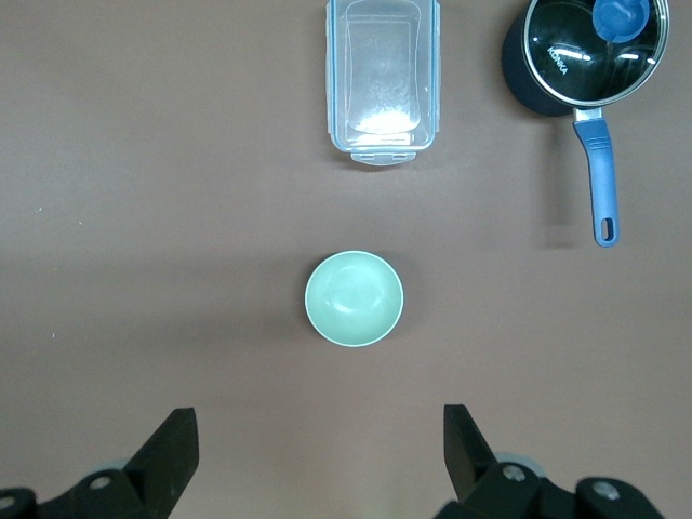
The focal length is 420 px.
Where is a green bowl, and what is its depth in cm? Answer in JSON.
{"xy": [354, 292], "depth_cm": 62.1}
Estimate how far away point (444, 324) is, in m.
0.633
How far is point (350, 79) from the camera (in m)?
0.530
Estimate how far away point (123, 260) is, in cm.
61.8
